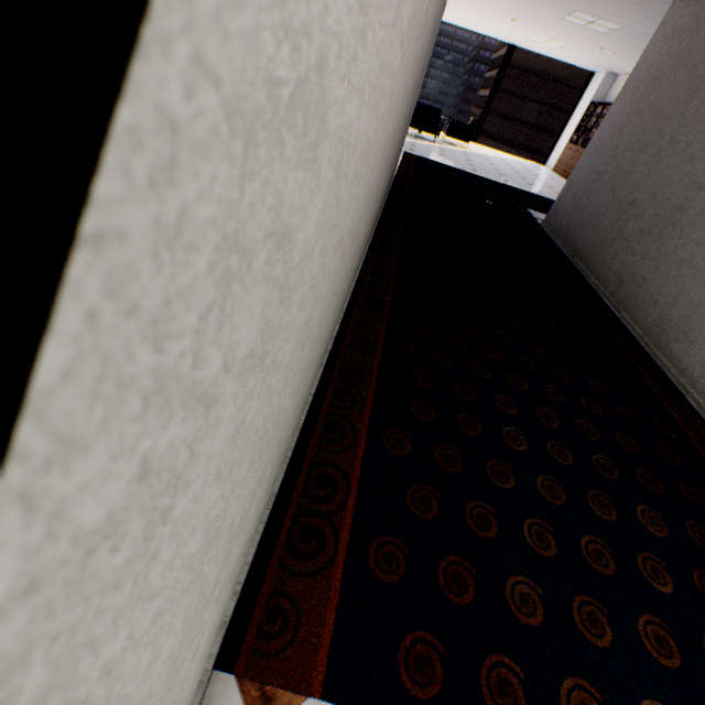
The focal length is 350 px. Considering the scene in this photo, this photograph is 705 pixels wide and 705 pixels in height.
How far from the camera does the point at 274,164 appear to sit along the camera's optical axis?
0.23m

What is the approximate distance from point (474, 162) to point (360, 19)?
409 inches

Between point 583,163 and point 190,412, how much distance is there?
5.90 metres

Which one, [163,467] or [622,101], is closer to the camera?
[163,467]

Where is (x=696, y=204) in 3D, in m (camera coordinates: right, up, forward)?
(2.62, 1.13, 2.69)

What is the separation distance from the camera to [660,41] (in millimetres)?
3771

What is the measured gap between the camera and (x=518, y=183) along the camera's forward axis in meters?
8.20

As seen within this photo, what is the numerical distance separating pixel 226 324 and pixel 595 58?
14.9m

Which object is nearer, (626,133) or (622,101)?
(626,133)

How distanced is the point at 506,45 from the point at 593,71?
2663 inches

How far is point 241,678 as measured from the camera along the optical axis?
790mm

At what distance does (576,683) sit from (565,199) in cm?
532

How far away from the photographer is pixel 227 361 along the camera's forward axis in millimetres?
265

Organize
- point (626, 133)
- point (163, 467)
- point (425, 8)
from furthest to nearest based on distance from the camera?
point (626, 133) → point (425, 8) → point (163, 467)

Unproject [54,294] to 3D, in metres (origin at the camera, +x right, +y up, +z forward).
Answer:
(-0.30, 0.06, 0.35)

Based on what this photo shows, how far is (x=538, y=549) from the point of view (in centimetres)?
121

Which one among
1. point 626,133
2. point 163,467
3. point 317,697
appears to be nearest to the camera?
point 163,467

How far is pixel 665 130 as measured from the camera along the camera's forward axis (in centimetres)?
327

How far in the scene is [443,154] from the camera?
871 cm

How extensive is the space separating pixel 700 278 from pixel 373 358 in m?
2.49

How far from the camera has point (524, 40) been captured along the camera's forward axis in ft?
35.5

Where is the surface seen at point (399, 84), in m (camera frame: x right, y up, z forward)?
(0.13, 0.77, 1.02)

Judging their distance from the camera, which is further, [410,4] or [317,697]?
[317,697]
